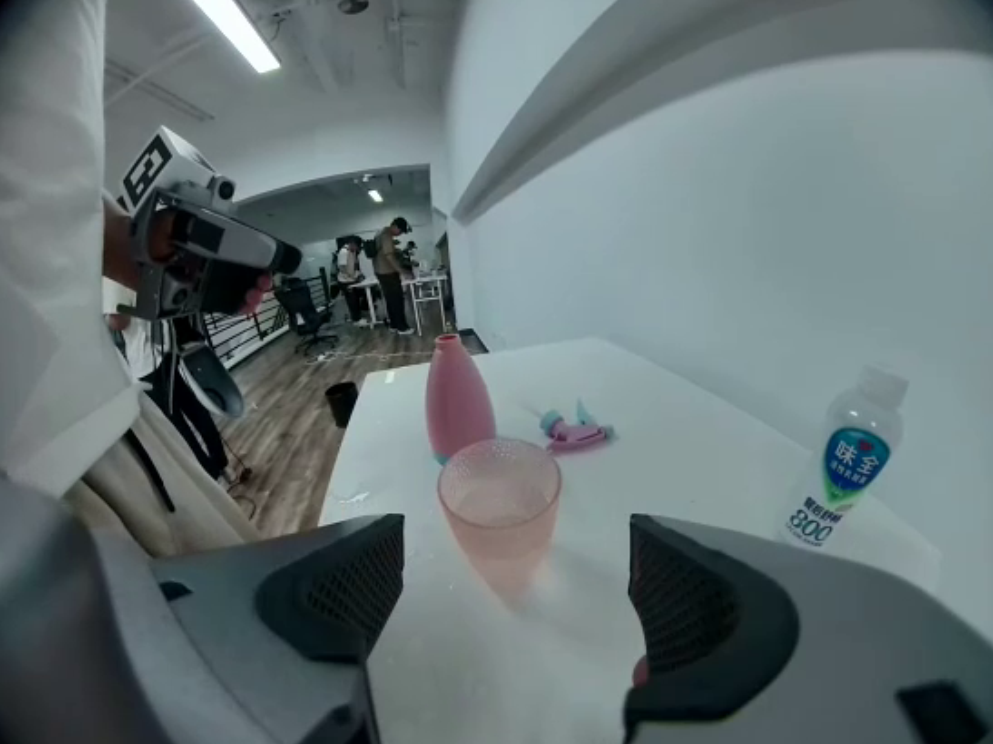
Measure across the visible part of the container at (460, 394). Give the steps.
Physical size ≈ 7.0 cm
Edges: (425, 401), (487, 389)
Size in the image = √((487 - 425)² + (401 - 389)²) = 63 px
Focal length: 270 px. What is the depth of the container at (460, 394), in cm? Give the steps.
Depth = focal length · physical size / size in the image = 270 · 7.0 / 63 = 30.0 cm
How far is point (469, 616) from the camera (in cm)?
16.7
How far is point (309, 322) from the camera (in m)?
3.181
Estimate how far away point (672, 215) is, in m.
0.469
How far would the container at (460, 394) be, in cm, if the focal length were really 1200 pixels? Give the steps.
Depth = focal length · physical size / size in the image = 1200 · 7.0 / 63 = 133.3 cm
